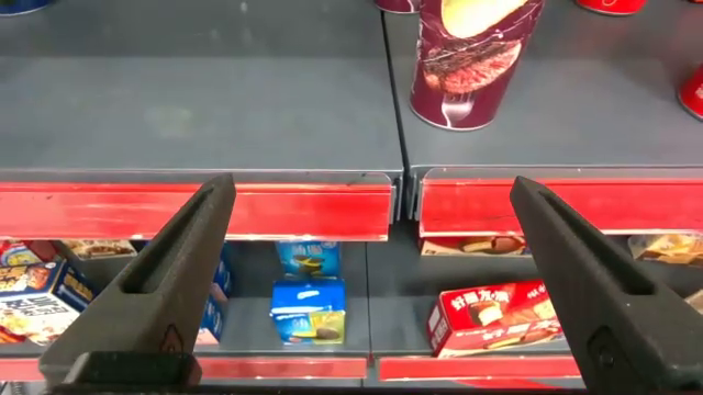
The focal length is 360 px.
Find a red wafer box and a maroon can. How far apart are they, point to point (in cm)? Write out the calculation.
Red wafer box: at (491, 317), depth ≈ 47.3 cm
Maroon can: at (475, 31), depth ≈ 19.9 cm
Offset in the image plane ≈ 27.8 cm
Depth offset = 47.3 - 19.9 = 27.4 cm
Distance = sqrt(offset in the image plane^2 + depth offset^2) = sqrt(27.8^2 + 27.4^2) = 39.0 cm
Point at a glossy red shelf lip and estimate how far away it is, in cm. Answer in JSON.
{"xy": [49, 210], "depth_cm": 23.5}
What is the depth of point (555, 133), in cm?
25.0
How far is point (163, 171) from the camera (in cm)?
23.0
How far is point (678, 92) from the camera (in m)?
0.279
